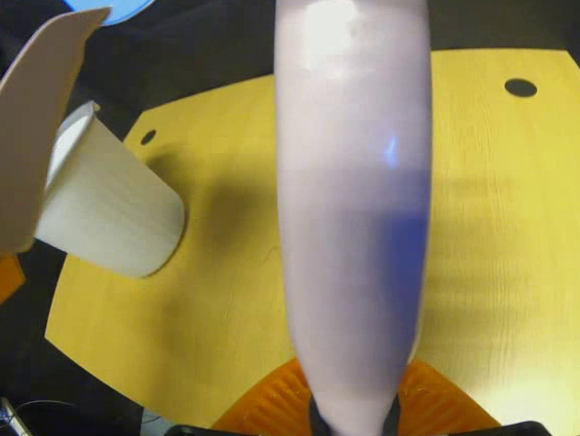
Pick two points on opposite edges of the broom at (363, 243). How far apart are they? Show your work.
True span ≈ 3.8 cm
Edges: (280, 243), (426, 243)
Span in pixels = 426 - 280 = 146 px
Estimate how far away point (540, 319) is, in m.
0.26
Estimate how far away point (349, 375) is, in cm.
8.8
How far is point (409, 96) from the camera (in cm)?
7.4
